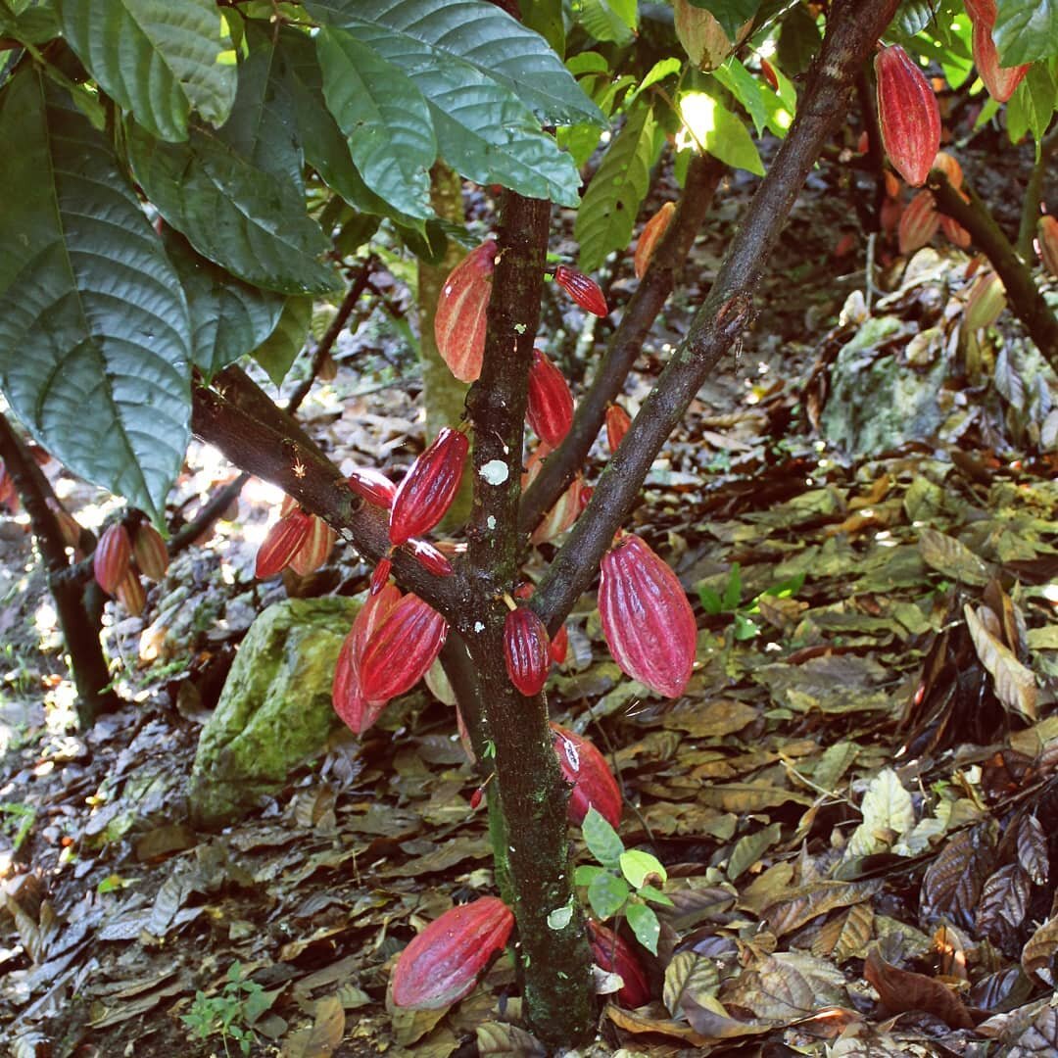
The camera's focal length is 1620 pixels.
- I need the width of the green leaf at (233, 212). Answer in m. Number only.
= 0.09
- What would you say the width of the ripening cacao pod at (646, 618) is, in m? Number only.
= 0.10
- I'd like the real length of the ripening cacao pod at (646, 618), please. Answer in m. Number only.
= 0.18
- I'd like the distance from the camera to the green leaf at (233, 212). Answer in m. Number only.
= 1.42
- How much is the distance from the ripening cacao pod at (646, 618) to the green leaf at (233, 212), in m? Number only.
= 0.63
